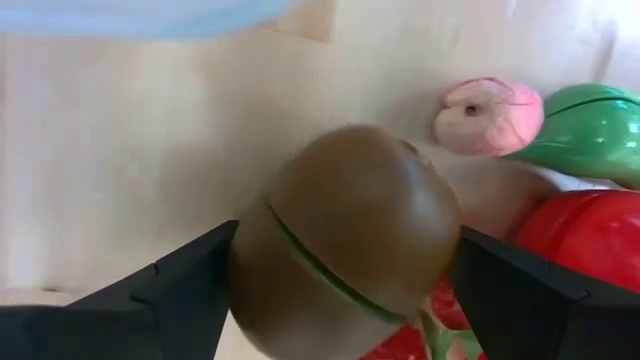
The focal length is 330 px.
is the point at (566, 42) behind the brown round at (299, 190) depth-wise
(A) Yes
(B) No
(A) Yes
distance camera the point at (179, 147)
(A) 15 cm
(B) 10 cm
(B) 10 cm
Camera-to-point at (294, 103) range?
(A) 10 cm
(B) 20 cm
(A) 10 cm
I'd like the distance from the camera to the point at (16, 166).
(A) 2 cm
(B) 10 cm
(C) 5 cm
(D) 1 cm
(B) 10 cm
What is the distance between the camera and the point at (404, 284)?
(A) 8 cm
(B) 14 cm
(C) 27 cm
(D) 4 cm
(A) 8 cm
